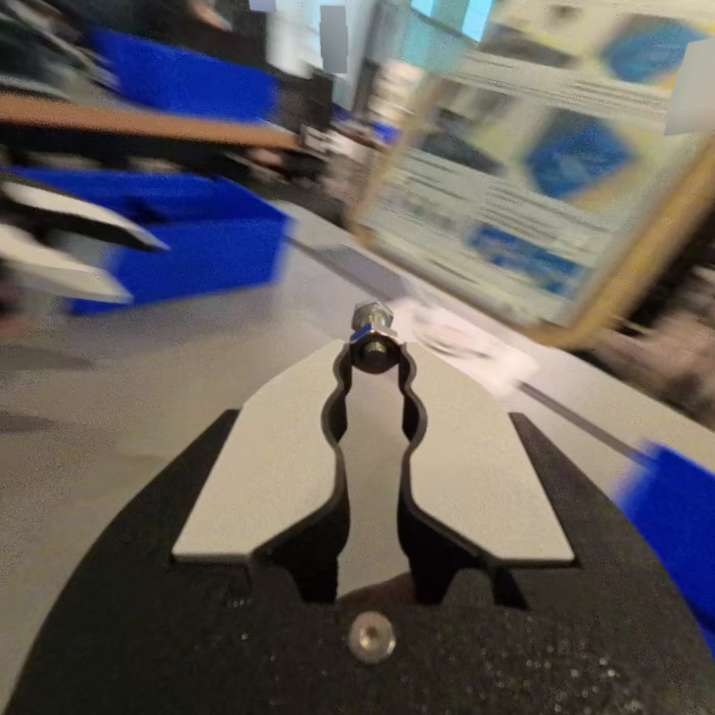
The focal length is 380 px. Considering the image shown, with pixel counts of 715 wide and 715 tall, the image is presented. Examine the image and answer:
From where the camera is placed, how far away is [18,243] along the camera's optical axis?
250 mm

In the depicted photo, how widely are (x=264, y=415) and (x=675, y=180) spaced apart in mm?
425

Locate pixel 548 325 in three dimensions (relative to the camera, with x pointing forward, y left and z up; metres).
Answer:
(0.369, -0.190, 0.030)

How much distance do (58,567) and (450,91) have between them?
57.9 cm

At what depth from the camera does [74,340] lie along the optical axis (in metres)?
0.419

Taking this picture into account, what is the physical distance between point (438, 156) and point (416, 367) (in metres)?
0.426

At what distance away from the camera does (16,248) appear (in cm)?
24.6

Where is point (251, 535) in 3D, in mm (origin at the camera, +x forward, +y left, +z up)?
(65, 18, -31)

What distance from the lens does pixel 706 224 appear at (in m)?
1.339

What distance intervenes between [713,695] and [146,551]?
0.270ft

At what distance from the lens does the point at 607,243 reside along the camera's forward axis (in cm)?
35.3

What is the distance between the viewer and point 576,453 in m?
0.417

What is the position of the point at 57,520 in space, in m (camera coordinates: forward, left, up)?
(0.264, 0.202, -0.112)

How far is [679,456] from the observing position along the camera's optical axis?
10.90 inches

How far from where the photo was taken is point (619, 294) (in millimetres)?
343

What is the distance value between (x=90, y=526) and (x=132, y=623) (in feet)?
0.884

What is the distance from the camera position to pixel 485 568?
0.196 feet

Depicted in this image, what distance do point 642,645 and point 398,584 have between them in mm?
252
